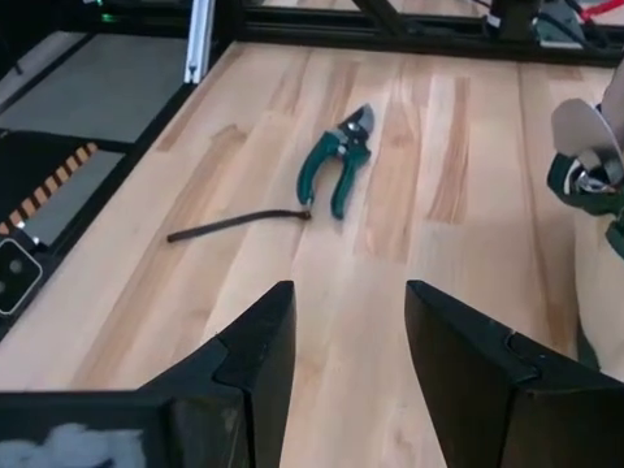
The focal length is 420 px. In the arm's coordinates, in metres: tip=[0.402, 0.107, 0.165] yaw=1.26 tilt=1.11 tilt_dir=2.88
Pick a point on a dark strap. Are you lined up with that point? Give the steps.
Dark strap: pixel (234, 220)
Where the gripper would land if lowered straight down: below the picture
Offset right in the picture ~ -0.100 m
Offset up in the picture ~ 0.195 m
Picture right, in the arm's axes = (cos(yaw), sin(yaw)) = (cos(1.26), sin(1.26)) = (0.306, 0.952)
Picture up, in the arm's axes = (-sin(yaw), cos(yaw)) = (-0.952, 0.306)
Move = offset right * picture right + offset up * picture up = -0.100 * (0.306, 0.952) + 0.195 * (-0.952, 0.306) = (-0.216, -0.036) m
Goal = tip + move = (0.402, 0.107) + (-0.216, -0.036) = (0.186, 0.071) m
Distance to move = sqrt((-0.216)**2 + (-0.036)**2) = 0.219 m
Lined up (within 0.02 m)? 0.219 >= 0.02, so no
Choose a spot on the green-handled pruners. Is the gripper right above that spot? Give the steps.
Green-handled pruners: pixel (354, 150)
Where the gripper would land if lowered straight down: below the picture
Offset right in the picture ~ 0.006 m
Offset up in the picture ~ 0.269 m
Picture right, in the arm's axes = (cos(yaw), sin(yaw)) = (cos(1.26), sin(1.26)) = (0.306, 0.952)
Picture up, in the arm's axes = (-sin(yaw), cos(yaw)) = (-0.952, 0.306)
Move = offset right * picture right + offset up * picture up = 0.006 * (0.306, 0.952) + 0.269 * (-0.952, 0.306) = (-0.254, 0.088) m
Goal = tip + move = (0.402, 0.107) + (-0.254, 0.088) = (0.148, 0.195) m
Distance to move = sqrt((-0.254)**2 + 0.088**2) = 0.269 m
Lined up (within 0.02 m)? 0.269 >= 0.02, so no
